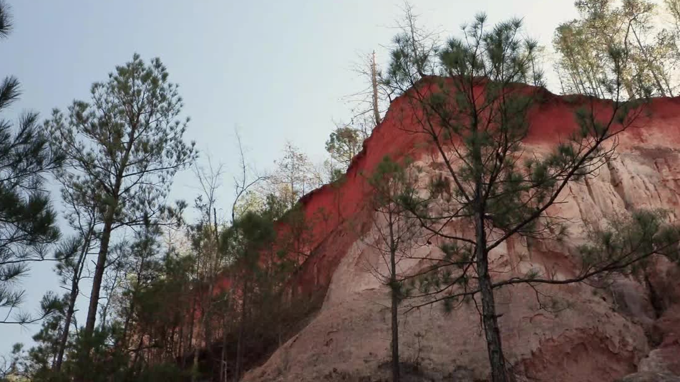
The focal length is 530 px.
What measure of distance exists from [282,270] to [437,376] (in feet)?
18.4

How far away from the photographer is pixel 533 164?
29.0ft

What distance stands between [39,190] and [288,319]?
32.2 ft

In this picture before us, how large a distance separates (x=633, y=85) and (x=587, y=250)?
2.71 m

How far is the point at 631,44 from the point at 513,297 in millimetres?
16963

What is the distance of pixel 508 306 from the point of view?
12279 mm

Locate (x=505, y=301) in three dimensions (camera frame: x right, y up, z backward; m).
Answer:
(3.92, -2.63, -12.46)

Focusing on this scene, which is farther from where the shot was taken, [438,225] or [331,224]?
[331,224]

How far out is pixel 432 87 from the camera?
10203mm

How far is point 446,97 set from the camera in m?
8.64

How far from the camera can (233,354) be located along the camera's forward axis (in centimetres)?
1640

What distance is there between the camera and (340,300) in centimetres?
1487

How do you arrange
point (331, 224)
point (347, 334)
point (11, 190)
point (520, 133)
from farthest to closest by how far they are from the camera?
point (331, 224) > point (347, 334) > point (520, 133) > point (11, 190)

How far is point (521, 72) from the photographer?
8.45 meters

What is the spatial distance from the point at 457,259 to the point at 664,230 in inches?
121

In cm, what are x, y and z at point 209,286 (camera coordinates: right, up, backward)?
(-347, -255, -1436)

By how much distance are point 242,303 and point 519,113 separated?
9.04m

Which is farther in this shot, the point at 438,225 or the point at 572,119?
the point at 572,119

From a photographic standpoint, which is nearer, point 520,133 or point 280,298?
point 520,133

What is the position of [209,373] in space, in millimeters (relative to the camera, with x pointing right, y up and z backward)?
(-3807, -5339, -15839)

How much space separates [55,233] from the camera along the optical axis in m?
6.99

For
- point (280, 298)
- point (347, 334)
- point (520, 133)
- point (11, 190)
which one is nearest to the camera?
point (11, 190)

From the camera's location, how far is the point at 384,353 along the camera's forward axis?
38.5 ft
